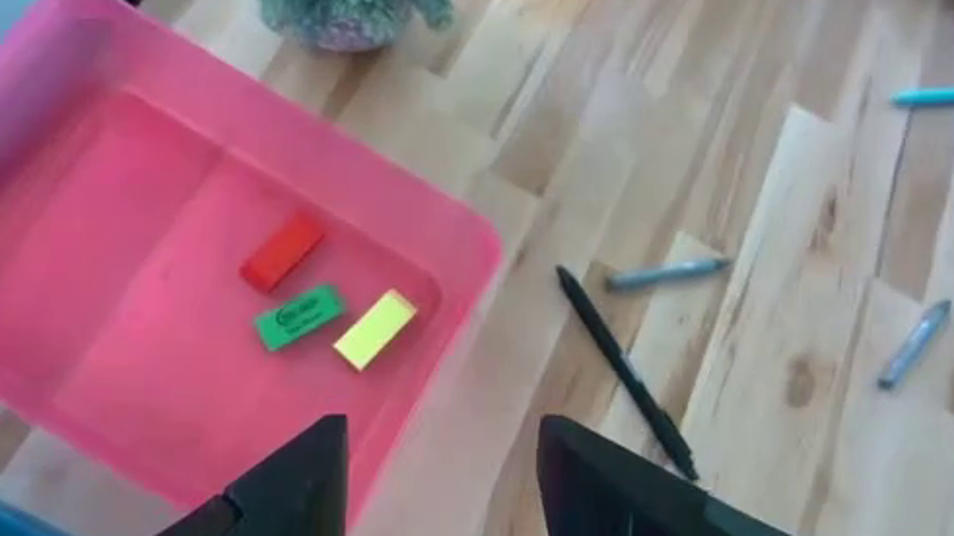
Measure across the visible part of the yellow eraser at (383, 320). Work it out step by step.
Actual size ≈ 4.6 cm
Edges: (347, 358), (404, 299)
Size in the image = √((404 - 347)² + (358 - 299)²) = 82 px
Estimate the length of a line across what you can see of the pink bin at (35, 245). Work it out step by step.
Actual size ≈ 20.0 cm
Edges: (47, 427), (254, 82)
Size in the image = √((254 - 47)² + (427 - 82)²) = 402 px
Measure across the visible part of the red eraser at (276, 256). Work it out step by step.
Actual size ≈ 5.1 cm
Edges: (250, 283), (313, 220)
Size in the image = √((313 - 250)² + (283 - 220)²) = 89 px
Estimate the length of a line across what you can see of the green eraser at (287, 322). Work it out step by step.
Actual size ≈ 4.6 cm
Edges: (260, 336), (337, 297)
Size in the image = √((337 - 260)² + (336 - 297)²) = 86 px
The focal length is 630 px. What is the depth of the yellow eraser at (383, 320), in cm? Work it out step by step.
Distance = focal length · actual size / size in the image = 630 · 4.6 / 82 = 35.3 cm
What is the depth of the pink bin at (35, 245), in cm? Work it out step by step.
Distance = focal length · actual size / size in the image = 630 · 20.0 / 402 = 31.3 cm
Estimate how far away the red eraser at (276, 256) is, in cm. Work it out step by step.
Distance = focal length · actual size / size in the image = 630 · 5.1 / 89 = 36.1 cm
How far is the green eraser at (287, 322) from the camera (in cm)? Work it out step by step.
Distance = focal length · actual size / size in the image = 630 · 4.6 / 86 = 33.7 cm
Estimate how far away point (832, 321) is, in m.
0.41
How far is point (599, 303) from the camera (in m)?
0.38
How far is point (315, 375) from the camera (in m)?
0.34
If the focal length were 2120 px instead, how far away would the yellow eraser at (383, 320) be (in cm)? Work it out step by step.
Distance = focal length · actual size / size in the image = 2120 · 4.6 / 82 = 118.9 cm
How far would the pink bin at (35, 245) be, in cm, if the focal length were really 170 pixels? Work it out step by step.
Distance = focal length · actual size / size in the image = 170 · 20.0 / 402 = 8.5 cm
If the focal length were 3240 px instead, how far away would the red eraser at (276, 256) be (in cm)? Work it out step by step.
Distance = focal length · actual size / size in the image = 3240 · 5.1 / 89 = 185.7 cm
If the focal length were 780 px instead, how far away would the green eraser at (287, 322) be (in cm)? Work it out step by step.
Distance = focal length · actual size / size in the image = 780 · 4.6 / 86 = 41.7 cm
